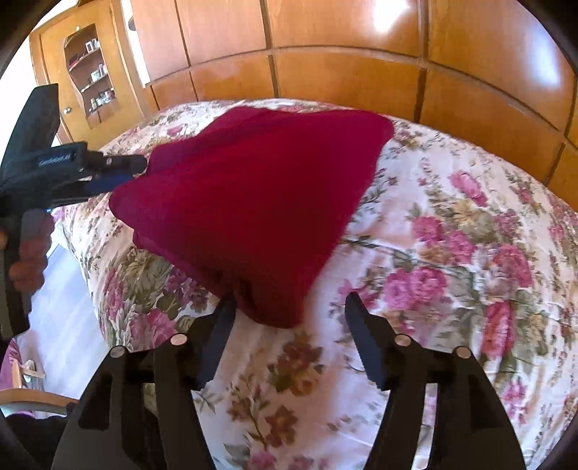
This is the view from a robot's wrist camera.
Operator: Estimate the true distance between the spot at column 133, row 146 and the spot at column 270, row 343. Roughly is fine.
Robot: Straight-line distance, the spot at column 133, row 146 to the spot at column 270, row 343: 600 mm.
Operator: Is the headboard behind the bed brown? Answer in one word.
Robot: Yes
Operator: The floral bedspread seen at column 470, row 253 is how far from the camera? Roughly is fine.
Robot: In camera coordinates, the floral bedspread seen at column 470, row 253 has a depth of 165 mm.
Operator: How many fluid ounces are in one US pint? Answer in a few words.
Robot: 16 US fluid ounces
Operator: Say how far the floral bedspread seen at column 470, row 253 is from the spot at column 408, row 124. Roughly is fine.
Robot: The floral bedspread seen at column 470, row 253 and the spot at column 408, row 124 are 313 mm apart.
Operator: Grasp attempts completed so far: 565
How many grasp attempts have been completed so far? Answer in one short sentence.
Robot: So far, 565 grasp attempts have been completed.
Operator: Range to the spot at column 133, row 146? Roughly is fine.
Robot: The z-distance from the camera to the spot at column 133, row 146 is 448 mm.
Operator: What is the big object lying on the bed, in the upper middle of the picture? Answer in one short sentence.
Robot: It is a dark red piece of soft fabric, bunched up like a cushion or folded cloth.
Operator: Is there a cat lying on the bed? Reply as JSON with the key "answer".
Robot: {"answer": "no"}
